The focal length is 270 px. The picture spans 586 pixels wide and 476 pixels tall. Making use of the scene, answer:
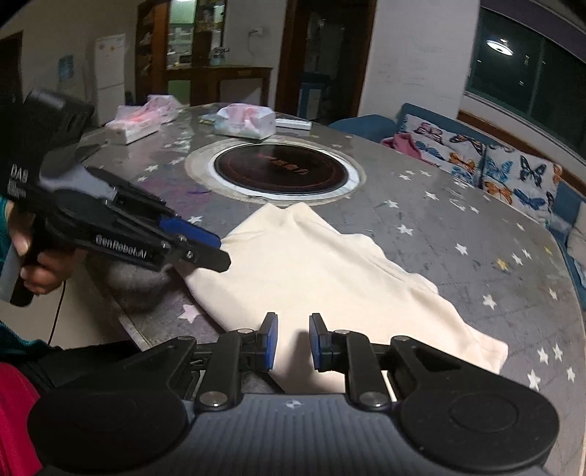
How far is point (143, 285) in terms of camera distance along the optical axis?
221 mm

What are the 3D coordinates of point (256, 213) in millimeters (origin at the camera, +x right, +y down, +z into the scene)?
(-37, -42, 280)

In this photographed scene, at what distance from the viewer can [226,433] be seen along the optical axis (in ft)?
0.147

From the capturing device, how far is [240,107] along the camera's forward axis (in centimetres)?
53.1

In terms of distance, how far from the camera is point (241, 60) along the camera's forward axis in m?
2.263

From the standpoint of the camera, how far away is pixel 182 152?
47.2 cm

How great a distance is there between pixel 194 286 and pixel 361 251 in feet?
0.508

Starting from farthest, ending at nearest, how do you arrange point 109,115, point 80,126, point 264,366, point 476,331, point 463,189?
point 109,115, point 463,189, point 476,331, point 80,126, point 264,366

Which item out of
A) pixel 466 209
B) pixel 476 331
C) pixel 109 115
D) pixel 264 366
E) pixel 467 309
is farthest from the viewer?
pixel 109 115

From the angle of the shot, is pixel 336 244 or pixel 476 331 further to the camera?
pixel 336 244

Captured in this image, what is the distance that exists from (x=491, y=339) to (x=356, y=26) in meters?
4.249

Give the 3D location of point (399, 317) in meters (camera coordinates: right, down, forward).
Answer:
(0.085, 0.051, 0.203)

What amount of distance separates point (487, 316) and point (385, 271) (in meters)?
0.134

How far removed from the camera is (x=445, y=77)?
56.90 inches

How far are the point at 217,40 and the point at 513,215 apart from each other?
3420 millimetres

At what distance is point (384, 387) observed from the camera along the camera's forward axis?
5.9cm

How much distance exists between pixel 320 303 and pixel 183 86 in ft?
11.608

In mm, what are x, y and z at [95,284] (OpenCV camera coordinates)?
(-192, 30, 212)

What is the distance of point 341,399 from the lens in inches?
2.23

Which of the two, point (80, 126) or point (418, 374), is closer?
point (418, 374)

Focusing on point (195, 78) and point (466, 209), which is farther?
point (195, 78)

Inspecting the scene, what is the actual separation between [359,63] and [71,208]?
2326mm

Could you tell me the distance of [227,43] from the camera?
220.8 centimetres
